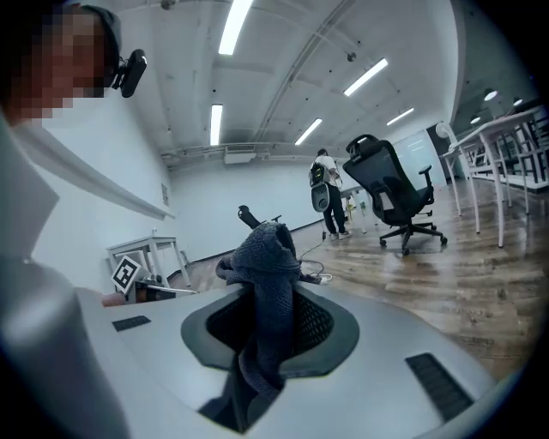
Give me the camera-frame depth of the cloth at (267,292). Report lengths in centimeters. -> 8.1 centimeters
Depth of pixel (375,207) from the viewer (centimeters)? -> 106.8 centimeters
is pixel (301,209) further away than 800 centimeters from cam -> No
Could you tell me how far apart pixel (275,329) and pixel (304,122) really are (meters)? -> 4.957 meters
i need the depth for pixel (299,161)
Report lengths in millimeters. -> 5024 millimeters
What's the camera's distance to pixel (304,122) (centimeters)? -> 367.0 centimeters
